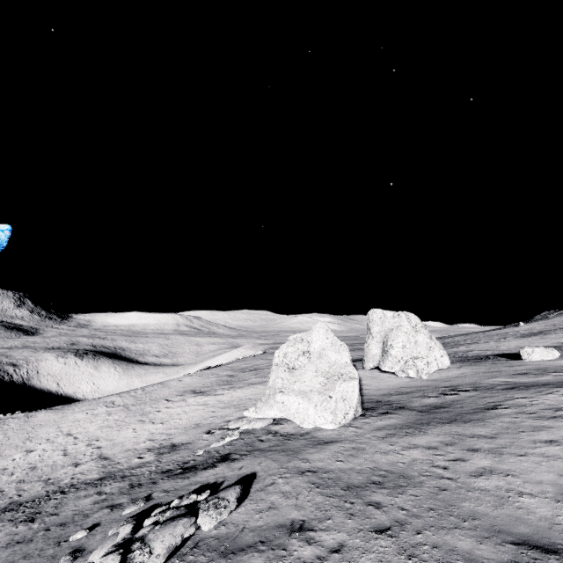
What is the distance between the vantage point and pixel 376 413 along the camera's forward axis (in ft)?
53.8

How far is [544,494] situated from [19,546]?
743 inches

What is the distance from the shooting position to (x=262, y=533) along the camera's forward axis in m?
8.08

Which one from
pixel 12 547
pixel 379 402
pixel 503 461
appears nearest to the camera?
pixel 503 461

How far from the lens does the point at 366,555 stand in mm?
6637

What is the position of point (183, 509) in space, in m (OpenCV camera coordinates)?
(-3.34, 7.77, 9.59)

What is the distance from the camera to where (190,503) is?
10180mm

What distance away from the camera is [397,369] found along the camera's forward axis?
24.8 metres

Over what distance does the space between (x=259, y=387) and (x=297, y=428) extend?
52.0 ft

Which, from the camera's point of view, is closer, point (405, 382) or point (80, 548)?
point (80, 548)

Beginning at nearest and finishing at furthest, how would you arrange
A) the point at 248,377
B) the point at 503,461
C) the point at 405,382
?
1. the point at 503,461
2. the point at 405,382
3. the point at 248,377

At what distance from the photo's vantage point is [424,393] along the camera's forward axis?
1856cm

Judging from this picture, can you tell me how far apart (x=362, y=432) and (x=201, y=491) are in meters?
7.75

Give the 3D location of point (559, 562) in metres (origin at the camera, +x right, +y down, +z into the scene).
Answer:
(5.73, 5.81, 5.82)

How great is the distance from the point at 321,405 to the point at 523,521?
9.48 metres

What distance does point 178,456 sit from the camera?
17.1 meters

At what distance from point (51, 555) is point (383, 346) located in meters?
24.5

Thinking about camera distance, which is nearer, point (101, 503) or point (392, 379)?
point (101, 503)

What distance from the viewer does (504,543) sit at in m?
6.46

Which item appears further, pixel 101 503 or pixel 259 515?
pixel 101 503

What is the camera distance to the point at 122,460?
19.3m

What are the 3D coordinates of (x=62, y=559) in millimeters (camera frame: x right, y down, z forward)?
(-7153, 9110, 9211)

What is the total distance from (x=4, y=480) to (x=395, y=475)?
93.6ft
